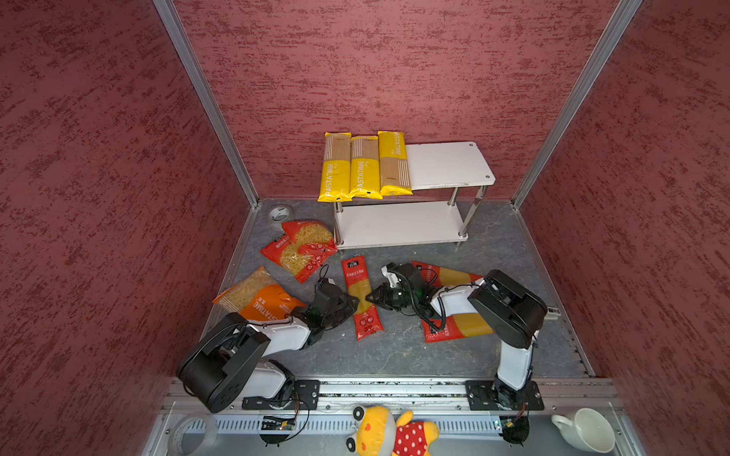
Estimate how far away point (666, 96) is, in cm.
63.8
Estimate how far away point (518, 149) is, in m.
1.07
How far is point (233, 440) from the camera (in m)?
0.70
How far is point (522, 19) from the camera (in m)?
0.74
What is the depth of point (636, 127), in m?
0.71
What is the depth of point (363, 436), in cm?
64.7
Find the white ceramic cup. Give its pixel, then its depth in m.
(587, 430), 0.699 m
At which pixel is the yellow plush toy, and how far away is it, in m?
(377, 431), 0.642 m
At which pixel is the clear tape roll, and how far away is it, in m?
(191, 433), 0.700 m
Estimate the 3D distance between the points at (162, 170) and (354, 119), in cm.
58.8
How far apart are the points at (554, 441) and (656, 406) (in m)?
0.25
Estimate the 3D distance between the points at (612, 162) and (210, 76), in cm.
122.8
